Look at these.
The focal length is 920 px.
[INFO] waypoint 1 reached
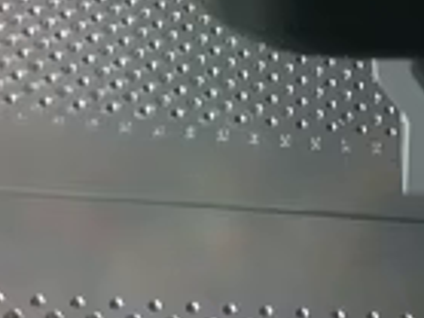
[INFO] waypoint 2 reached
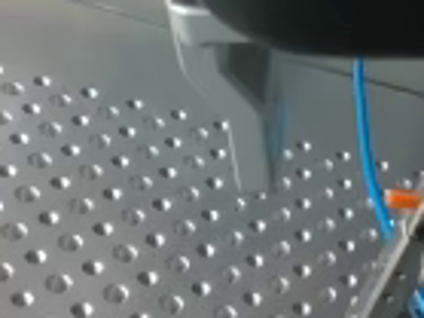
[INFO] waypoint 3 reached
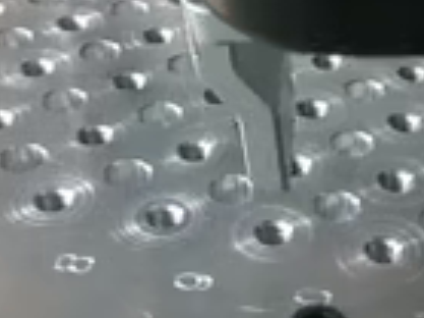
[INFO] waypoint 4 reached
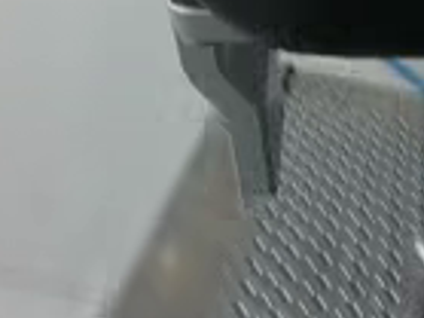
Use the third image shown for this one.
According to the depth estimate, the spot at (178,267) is 16.1 cm from the camera.
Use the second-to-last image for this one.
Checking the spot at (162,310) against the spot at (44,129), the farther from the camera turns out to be the spot at (44,129).
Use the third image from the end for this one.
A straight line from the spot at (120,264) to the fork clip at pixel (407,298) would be 18.5 cm long.
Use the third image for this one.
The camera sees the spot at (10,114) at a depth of 19.8 cm.
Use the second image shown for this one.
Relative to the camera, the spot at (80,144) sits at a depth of 40.3 cm.
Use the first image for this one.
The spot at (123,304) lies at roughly 51.6 cm from the camera.
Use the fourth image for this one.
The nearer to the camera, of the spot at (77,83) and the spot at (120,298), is the spot at (120,298).
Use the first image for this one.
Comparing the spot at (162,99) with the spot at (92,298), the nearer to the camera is the spot at (92,298).
